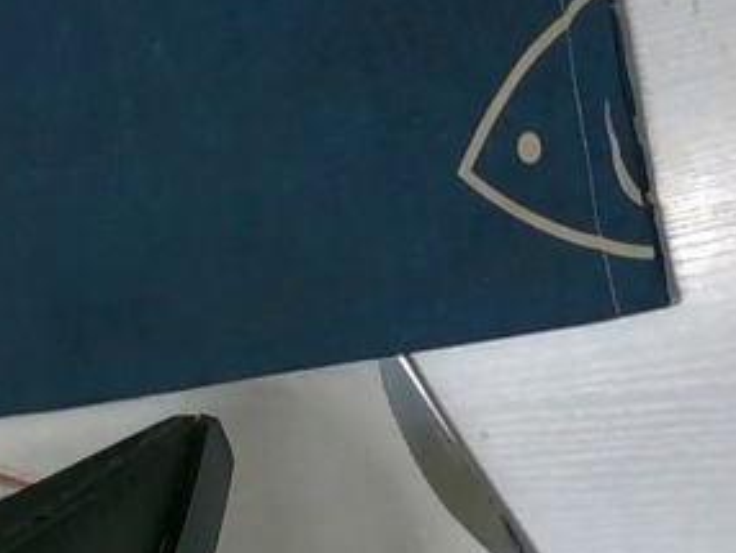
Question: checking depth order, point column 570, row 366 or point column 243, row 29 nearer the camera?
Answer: point column 570, row 366

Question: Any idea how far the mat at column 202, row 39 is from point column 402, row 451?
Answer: 195 millimeters

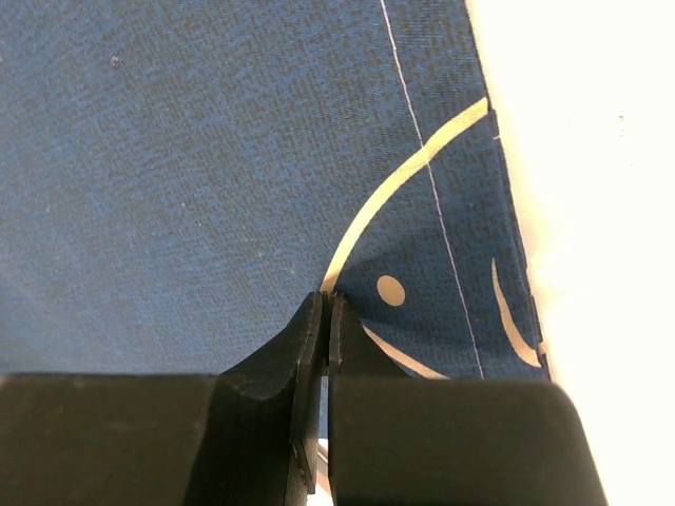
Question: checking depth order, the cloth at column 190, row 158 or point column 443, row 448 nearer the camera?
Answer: point column 443, row 448

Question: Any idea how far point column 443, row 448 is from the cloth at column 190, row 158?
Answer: 134 millimeters

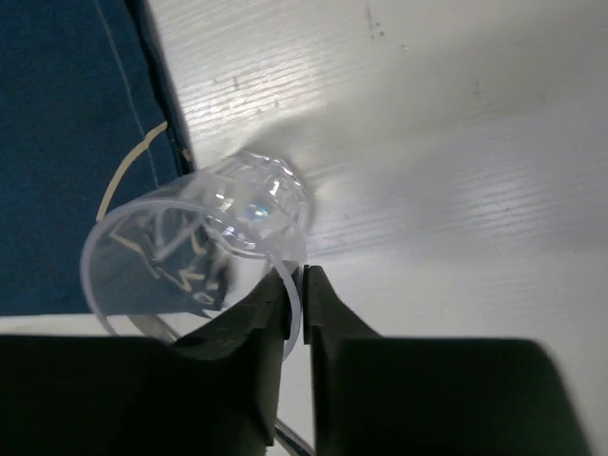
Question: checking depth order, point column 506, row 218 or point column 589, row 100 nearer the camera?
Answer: point column 589, row 100

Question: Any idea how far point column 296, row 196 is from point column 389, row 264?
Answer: 66 millimeters

